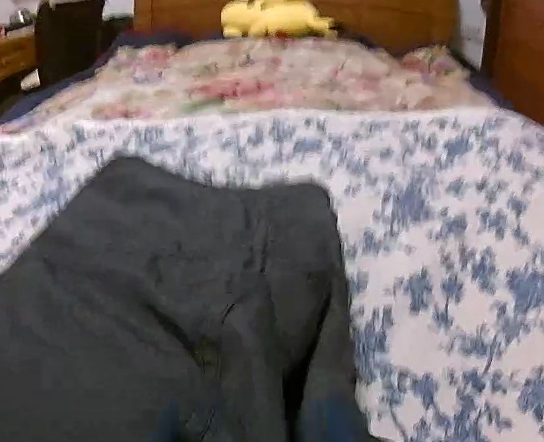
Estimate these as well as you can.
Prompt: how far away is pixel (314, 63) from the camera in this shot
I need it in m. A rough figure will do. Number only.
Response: 1.27

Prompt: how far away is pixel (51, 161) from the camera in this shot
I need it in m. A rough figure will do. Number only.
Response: 0.57

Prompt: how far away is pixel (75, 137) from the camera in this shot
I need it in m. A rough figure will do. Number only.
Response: 0.65

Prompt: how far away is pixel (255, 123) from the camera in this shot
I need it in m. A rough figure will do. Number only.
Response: 0.65

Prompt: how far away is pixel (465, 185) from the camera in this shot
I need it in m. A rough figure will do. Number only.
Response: 0.45

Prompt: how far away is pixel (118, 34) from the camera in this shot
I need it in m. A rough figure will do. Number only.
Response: 1.66

